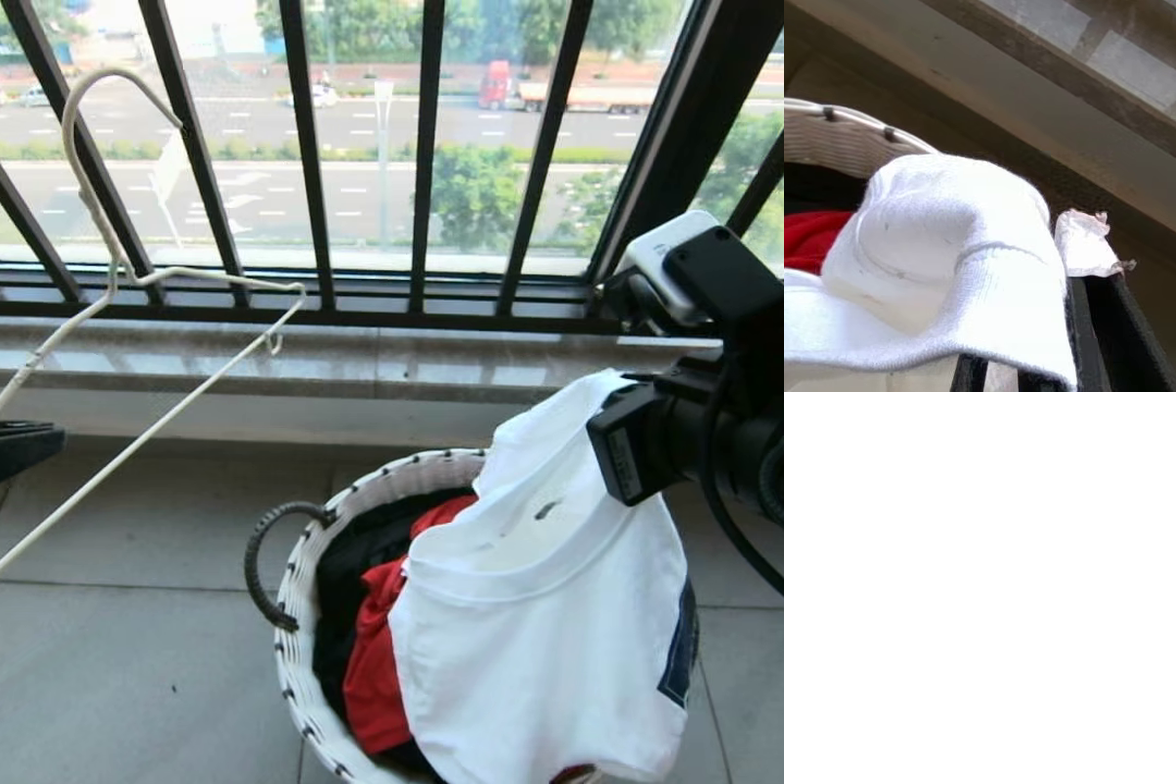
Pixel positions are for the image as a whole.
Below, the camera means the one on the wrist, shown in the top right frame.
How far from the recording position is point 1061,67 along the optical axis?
0.531 m

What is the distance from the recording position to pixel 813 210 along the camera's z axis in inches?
16.72

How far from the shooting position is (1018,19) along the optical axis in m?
0.517

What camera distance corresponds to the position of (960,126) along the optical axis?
2.436 feet

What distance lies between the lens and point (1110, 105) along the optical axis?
0.536m

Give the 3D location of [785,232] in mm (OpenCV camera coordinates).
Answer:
(-111, 21, 365)

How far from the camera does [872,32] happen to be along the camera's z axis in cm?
69.6

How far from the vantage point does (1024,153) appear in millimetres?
731

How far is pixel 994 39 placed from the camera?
54.5 cm

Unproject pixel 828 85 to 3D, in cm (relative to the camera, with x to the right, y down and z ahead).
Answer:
(-17.4, -12.7, 75.4)
